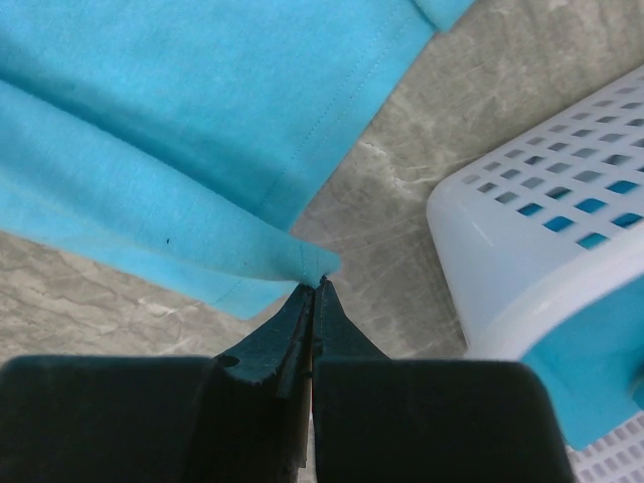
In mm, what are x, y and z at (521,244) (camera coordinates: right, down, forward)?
(58, 1, 118)

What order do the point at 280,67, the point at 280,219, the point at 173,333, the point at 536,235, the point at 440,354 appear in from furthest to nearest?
the point at 440,354
the point at 173,333
the point at 280,219
the point at 280,67
the point at 536,235

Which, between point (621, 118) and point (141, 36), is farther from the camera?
point (621, 118)

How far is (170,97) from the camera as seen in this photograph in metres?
0.14

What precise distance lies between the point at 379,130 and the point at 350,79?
0.03 meters

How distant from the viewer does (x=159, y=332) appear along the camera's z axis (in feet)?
0.65

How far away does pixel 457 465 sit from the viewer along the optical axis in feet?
0.09

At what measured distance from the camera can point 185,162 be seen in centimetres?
15.2

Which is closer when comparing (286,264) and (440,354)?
(286,264)

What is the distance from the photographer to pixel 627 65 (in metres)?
0.18

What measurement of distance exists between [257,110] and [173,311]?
106 mm

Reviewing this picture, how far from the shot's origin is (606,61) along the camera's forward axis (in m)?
0.18

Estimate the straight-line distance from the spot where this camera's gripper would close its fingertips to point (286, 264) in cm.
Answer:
1.8

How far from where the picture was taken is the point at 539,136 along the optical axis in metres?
0.17

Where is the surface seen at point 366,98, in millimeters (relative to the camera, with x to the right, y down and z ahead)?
(14, -55, 155)

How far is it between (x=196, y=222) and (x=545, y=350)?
0.20 m

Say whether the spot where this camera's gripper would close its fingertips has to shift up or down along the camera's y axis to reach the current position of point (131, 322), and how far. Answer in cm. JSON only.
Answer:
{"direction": "down", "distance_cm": 2.1}

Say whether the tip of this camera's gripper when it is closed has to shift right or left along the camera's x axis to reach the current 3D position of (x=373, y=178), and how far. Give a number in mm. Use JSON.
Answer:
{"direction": "right", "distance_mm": 25}

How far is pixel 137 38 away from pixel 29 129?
45 millimetres

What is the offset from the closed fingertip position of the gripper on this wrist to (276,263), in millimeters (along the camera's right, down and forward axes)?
(-16, -9, 9)

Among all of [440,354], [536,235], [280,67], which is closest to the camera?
[536,235]

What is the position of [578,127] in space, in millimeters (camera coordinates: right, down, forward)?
(101, -46, 159)

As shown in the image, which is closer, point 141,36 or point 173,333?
point 141,36

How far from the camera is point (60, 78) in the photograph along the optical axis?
0.412ft

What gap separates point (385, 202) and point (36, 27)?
0.14m

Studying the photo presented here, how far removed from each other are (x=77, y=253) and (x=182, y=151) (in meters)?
0.06

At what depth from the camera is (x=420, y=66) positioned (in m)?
0.16
